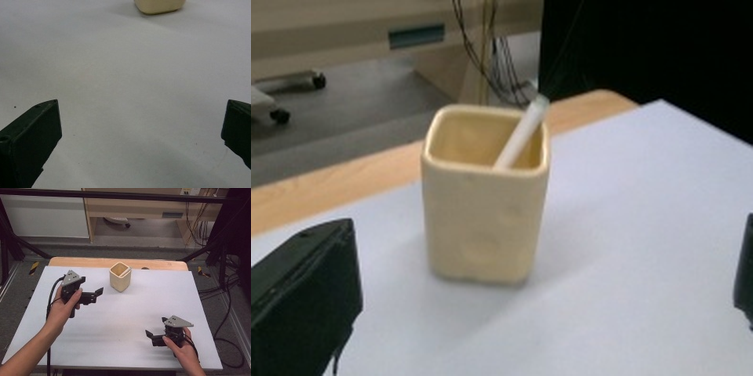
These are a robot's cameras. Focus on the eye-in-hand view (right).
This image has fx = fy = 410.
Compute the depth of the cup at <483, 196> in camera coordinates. 25.8 cm.
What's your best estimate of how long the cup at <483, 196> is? 13.1 cm.
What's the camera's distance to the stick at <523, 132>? 29.8 cm.
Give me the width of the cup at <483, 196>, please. 7.9 cm.
